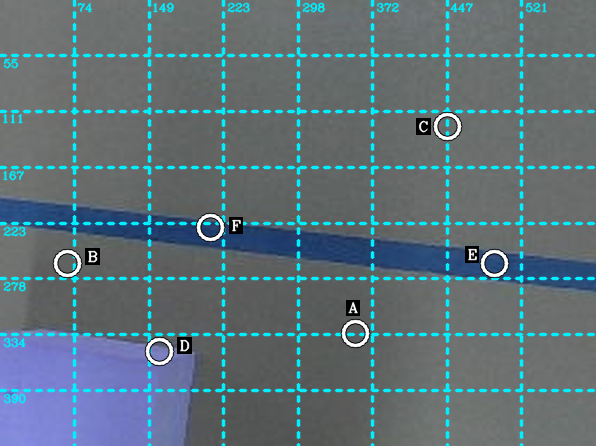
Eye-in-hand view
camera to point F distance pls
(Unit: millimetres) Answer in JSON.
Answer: {"value_mm": 368}
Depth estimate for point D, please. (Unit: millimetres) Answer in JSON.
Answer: {"value_mm": 350}
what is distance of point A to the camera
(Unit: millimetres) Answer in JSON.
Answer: {"value_mm": 360}
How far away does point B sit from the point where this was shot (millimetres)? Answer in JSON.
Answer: {"value_mm": 372}
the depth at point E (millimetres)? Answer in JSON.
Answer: {"value_mm": 358}
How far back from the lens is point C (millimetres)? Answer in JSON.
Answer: {"value_mm": 363}
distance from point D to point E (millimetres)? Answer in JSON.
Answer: {"value_mm": 124}
